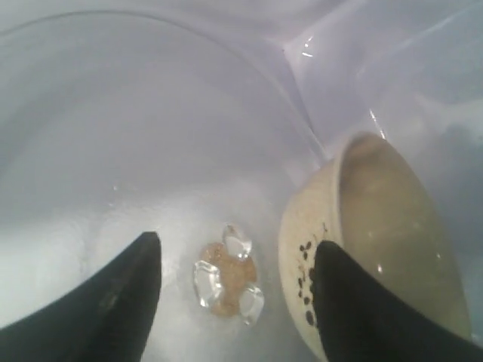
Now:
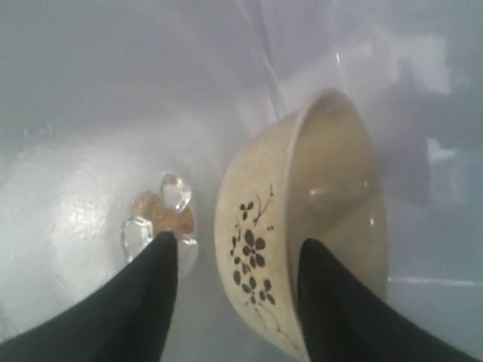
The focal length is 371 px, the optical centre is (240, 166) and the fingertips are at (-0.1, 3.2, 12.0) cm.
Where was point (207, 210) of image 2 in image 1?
[268, 259]
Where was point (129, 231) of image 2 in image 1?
[199, 276]
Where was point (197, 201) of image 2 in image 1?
[258, 251]
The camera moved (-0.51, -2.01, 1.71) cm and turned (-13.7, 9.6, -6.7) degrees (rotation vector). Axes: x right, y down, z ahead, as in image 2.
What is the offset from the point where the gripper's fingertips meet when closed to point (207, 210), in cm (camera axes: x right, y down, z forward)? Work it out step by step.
In image 1: (268, 259)
Lens distortion: small
Without the rotation = (268, 259) rotated by (13.7, -9.6, 6.7) degrees = (200, 167)
Parallax in y = 167 - 210 = -43 px
Pixels from centre = 167 - 166 = 1 px
Depth = (focal length * move down - pixels from centre * move ahead) / parallax = (371 * (-2.01) - 1 * 1.71) / (-43) = (-745.71 - 1.71) / (-43) = -747.42 / (-43) = 17.4 cm
Right of the camera = (x - centre x) * depth / focal length = (207 - 240) * 17.4 / 371 = -1.5 cm
Down from the camera = (y - centre y) * depth / focal length = (210 - 166) * 17.4 / 371 = 2.1 cm
From the fingertips = (right, down, depth) - fingertips = (-1.5, 2.1, 17.4) - (-0.1, 3.2, 12.0) = (-1.4, -1.1, 5.4) cm
Would the fingertips close on that exact spot? no
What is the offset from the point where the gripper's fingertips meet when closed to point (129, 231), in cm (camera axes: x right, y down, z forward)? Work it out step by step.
In image 1: (199, 276)
Lens distortion: small
Without the rotation = (199, 276) rotated by (13.7, -9.6, 6.7) degrees = (130, 177)
Parallax in y = 177 - 231 = -54 px
Pixels from centre = 177 - 166 = 11 px
Depth = (focal length * move down - pixels from centre * move ahead) / parallax = (371 * (-2.01) - 11 * 1.71) / (-54) = (-745.71 - 18.81) / (-54) = -764.52 / (-54) = 14.2 cm
Right of the camera = (x - centre x) * depth / focal length = (129 - 240) * 14.2 / 371 = -4.2 cm
Down from the camera = (y - centre y) * depth / focal length = (231 - 166) * 14.2 / 371 = 2.5 cm
From the fingertips = (right, down, depth) - fingertips = (-4.2, 2.5, 14.2) - (-0.1, 3.2, 12.0) = (-4.1, -0.7, 2.2) cm
Would the fingertips close on that exact spot? no
